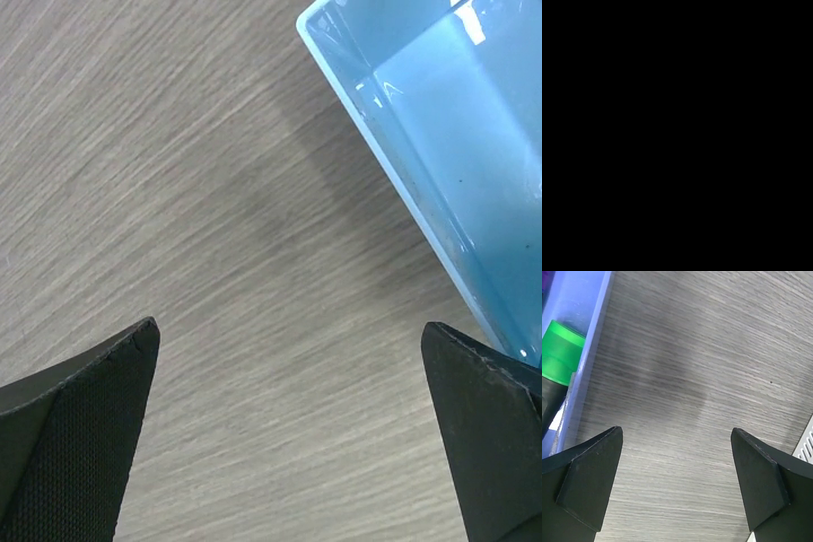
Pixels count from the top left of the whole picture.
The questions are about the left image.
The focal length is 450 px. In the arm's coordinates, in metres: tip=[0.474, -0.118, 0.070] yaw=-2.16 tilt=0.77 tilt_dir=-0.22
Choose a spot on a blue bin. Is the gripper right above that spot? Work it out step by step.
Blue bin: at (395, 169)
Spot straight below the gripper: (337, 294)
Error right in the picture ≈ 0.025 m
Error up in the picture ≈ 0.054 m
Picture right, in the arm's axes = (cos(yaw), sin(yaw)) = (cos(-2.16), sin(-2.16)) = (-0.556, -0.831)
Picture up, in the arm's axes = (-sin(yaw), cos(yaw)) = (0.831, -0.556)
Move = error right · picture right + error up · picture up = 0.025 · (-0.556, -0.831) + 0.054 · (0.831, -0.556) = (0.031, -0.051) m
New position = tip + move = (0.474, -0.118) + (0.031, -0.051) = (0.505, -0.169) m
Length of the move = √(0.031² + (-0.051)²) = 0.060 m
Lined up (within 0.02 m)? 0.060 ≥ 0.02, so no
